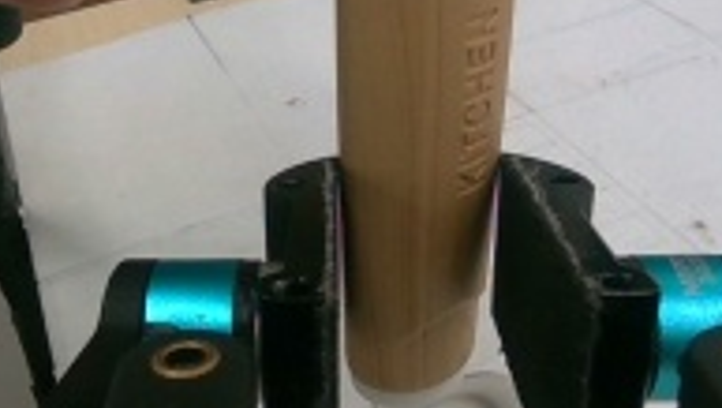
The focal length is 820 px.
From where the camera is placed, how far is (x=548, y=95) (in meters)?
0.42

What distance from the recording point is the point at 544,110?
0.41 metres

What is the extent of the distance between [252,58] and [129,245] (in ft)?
0.54

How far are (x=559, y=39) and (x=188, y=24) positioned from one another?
0.751ft

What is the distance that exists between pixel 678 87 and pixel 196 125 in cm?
25.1

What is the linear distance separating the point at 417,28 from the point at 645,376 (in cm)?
4.0

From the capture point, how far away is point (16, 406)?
1094 mm

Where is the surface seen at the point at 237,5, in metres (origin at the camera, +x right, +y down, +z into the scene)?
(-0.082, -0.131, 0.533)

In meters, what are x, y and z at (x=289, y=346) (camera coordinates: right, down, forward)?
(-0.006, 0.013, 0.073)

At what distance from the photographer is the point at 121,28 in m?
0.53

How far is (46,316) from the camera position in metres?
0.32

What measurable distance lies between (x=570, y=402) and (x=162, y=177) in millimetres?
333

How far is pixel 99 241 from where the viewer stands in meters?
0.36

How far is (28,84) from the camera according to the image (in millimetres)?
469

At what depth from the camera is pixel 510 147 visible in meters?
0.39

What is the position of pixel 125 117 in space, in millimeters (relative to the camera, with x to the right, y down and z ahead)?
(-127, -46, 433)

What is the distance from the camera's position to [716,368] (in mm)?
64

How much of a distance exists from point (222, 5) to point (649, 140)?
11.97 inches
